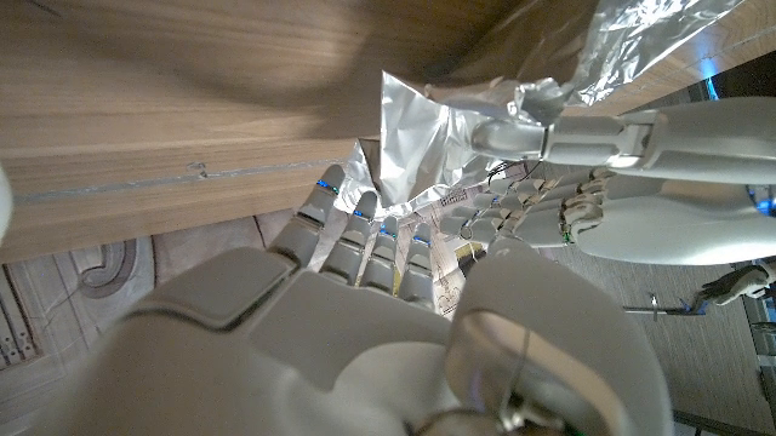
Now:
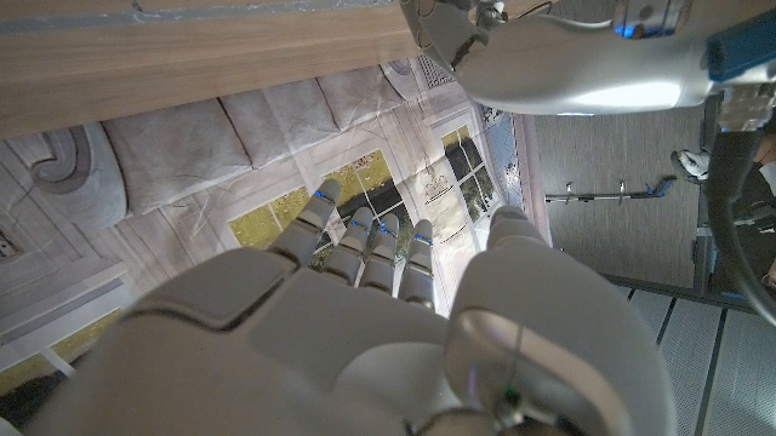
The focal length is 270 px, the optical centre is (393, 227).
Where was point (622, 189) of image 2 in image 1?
[655, 303]
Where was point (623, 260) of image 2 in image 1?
[676, 389]
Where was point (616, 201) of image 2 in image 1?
[651, 316]
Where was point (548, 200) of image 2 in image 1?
hidden
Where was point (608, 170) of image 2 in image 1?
[634, 282]
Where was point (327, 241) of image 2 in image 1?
hidden
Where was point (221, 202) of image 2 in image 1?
hidden
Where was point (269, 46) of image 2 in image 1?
[303, 183]
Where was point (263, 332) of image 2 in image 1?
on the gripper
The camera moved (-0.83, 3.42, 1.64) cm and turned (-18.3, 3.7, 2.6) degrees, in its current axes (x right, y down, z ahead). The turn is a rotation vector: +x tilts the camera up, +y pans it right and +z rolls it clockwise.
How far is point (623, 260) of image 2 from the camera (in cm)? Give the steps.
Same point in image 1: (676, 389)
Lens distortion: small, but non-square pixels can throw off triangulation
Depth: about 176.2 cm
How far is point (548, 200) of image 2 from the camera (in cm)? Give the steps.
Same point in image 1: hidden, so can't triangulate
Depth: about 198.7 cm
